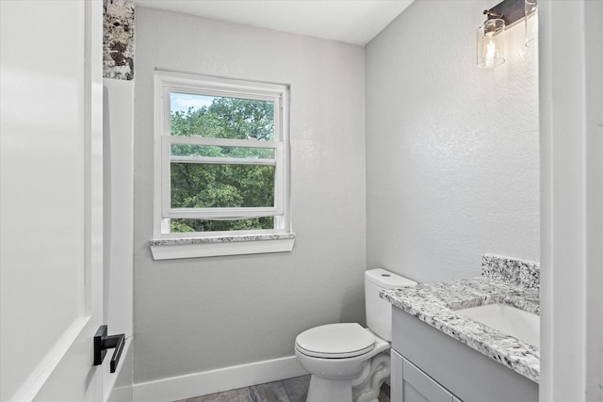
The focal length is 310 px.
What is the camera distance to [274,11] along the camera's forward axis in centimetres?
196

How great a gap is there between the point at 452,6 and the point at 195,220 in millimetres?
1928

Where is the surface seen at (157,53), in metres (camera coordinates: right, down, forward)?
(-0.89, -0.92, 1.93)

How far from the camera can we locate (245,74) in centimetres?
211

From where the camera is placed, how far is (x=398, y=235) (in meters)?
2.02

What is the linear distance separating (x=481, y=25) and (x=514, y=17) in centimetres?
14

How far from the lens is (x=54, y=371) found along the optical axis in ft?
1.46

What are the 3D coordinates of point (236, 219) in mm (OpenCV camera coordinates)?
(-459, 132, 2184)

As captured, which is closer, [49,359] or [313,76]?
[49,359]

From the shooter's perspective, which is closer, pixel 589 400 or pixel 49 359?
pixel 589 400

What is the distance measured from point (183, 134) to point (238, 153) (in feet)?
1.27

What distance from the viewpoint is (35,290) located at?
0.41 metres

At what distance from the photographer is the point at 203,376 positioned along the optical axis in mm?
1994

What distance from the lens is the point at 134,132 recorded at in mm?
1894

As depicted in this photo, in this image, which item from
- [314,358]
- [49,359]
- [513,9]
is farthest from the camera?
[314,358]

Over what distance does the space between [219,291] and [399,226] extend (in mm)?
1253

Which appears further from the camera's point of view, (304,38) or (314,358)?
(304,38)

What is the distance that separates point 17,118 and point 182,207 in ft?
5.77

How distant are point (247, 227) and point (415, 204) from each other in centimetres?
113

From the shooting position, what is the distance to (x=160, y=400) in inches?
75.0

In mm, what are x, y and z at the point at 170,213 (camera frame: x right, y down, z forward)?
(-849, 79, 2010)

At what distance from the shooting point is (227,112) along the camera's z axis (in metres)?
2.20

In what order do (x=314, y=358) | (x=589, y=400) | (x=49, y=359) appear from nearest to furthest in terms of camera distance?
1. (x=589, y=400)
2. (x=49, y=359)
3. (x=314, y=358)
